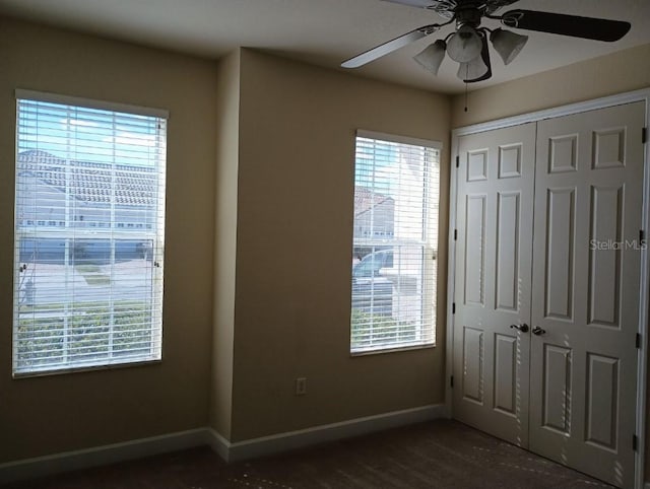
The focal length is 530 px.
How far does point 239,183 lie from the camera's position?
3.45m

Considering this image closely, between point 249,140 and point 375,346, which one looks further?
point 375,346

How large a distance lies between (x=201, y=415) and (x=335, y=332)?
3.67ft

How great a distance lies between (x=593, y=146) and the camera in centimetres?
343

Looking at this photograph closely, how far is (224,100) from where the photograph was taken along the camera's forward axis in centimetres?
363

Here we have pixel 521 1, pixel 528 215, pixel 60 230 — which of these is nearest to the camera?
pixel 521 1

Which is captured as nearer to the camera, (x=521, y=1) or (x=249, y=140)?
(x=521, y=1)

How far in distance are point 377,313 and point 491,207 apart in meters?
1.20

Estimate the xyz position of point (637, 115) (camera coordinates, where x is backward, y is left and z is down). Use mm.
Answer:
(-3217, -1894, -785)

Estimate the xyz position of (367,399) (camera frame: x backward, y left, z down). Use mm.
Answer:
(-4094, -325, 1195)

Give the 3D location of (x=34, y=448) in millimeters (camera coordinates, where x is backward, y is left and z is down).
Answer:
(-3164, 1735, 1221)

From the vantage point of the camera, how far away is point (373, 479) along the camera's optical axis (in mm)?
3305

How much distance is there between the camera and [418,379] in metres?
4.38

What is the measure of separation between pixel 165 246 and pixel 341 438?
1904 mm

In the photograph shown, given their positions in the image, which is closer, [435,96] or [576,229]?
[576,229]

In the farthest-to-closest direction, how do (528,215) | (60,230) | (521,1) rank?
(528,215), (60,230), (521,1)

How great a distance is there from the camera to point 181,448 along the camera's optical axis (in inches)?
144

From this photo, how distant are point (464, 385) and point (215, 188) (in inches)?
99.6

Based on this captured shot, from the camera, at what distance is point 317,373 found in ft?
12.6

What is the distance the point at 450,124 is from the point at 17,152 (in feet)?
10.5

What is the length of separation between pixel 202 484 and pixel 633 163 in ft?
10.6

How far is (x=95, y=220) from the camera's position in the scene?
3328 millimetres

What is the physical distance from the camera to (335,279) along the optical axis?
3889 mm
